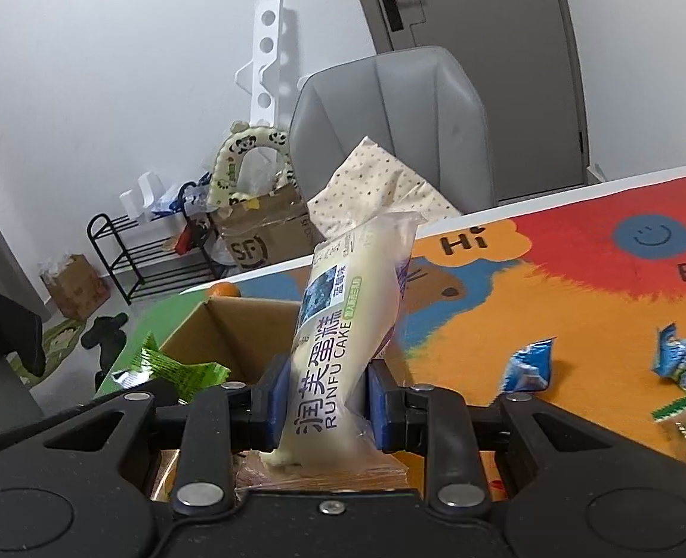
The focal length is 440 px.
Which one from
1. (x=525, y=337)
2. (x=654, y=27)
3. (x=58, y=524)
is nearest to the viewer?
(x=58, y=524)

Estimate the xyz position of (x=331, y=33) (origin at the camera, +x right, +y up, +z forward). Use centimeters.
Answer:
(-4.4, 102.6, 167.0)

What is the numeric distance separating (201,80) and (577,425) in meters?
2.06

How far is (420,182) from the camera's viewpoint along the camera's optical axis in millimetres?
1003

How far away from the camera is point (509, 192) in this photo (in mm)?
2017

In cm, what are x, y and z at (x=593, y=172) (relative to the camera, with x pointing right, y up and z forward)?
(116.8, 48.3, 179.8)

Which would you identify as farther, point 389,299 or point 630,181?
point 630,181

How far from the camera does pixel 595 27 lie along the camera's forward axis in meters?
1.32

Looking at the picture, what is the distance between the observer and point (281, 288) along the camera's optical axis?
0.54m

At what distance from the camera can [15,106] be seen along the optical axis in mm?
1822

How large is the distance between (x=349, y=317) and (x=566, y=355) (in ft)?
0.85

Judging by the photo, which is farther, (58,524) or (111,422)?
(111,422)

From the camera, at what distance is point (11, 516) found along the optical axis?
0.04m

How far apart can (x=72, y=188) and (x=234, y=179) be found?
1.15 metres

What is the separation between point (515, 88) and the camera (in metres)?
1.74

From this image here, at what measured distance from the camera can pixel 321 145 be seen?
1.03 metres

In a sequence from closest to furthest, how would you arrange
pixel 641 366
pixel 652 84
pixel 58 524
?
pixel 58 524 → pixel 641 366 → pixel 652 84

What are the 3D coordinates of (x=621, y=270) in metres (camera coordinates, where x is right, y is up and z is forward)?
(0.271, 0.006, 0.374)

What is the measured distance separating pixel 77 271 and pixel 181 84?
1265mm

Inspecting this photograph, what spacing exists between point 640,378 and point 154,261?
2.38 m

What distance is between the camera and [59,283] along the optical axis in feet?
7.15

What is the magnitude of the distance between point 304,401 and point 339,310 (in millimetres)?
32

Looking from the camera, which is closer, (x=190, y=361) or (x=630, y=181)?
(x=190, y=361)
